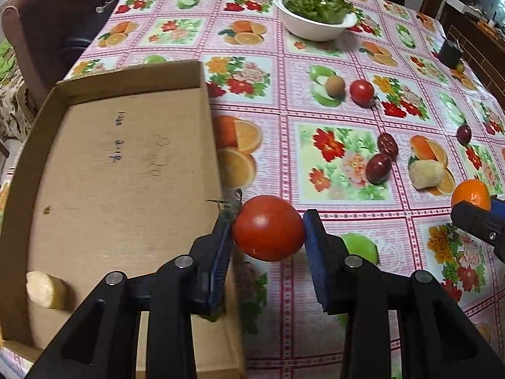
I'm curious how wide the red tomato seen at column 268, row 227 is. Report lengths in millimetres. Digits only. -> 33
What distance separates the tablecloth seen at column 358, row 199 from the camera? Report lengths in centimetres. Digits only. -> 20.8
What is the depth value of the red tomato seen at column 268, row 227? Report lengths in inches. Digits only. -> 3.9
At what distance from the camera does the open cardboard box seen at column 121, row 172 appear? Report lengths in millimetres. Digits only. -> 190
